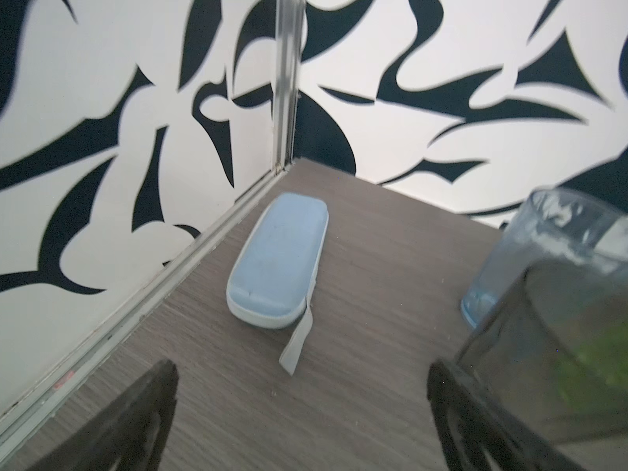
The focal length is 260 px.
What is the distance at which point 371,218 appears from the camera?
0.409 meters

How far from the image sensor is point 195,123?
317 millimetres

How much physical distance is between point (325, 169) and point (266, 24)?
0.749 ft

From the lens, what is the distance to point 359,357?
260 millimetres

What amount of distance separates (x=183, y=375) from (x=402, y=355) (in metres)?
0.204

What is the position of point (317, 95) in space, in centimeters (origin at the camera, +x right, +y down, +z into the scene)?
(0.6, -23.8, 46.9)

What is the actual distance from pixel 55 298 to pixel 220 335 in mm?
158

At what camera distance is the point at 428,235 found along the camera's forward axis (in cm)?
40.2

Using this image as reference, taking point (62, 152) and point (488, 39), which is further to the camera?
point (488, 39)

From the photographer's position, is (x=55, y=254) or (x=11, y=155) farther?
(x=55, y=254)

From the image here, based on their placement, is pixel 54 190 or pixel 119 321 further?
pixel 119 321

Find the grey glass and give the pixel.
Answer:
(566, 358)

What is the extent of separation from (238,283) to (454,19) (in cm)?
42.0

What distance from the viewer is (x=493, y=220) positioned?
471 mm

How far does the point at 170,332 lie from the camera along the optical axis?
247 millimetres

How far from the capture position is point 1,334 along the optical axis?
0.684ft

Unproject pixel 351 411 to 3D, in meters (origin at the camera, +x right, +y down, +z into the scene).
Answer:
(0.031, 0.137, 0.228)

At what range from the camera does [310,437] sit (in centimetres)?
21.2

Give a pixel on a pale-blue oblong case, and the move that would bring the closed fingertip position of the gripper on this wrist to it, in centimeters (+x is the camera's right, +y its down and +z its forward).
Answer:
(278, 261), offset (-3.2, -2.2, 17.7)
